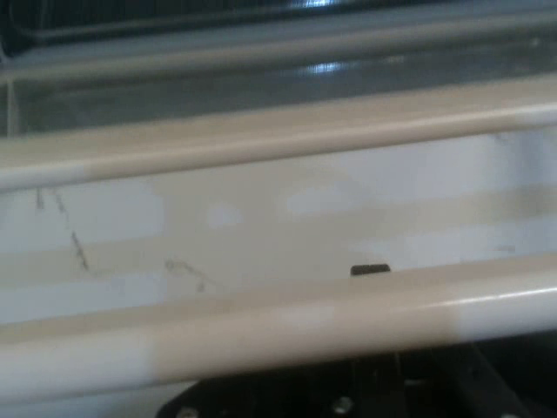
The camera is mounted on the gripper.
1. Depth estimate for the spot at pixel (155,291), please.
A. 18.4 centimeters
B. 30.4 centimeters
B
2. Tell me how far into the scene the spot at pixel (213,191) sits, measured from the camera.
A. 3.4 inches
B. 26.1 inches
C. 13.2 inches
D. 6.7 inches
C
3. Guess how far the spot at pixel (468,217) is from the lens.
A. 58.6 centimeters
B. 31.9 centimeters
B
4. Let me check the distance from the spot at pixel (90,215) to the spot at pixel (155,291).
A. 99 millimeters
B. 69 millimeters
B
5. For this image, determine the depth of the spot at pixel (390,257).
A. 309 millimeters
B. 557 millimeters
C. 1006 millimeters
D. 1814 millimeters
A
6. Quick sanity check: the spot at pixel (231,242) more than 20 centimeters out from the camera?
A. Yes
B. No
A
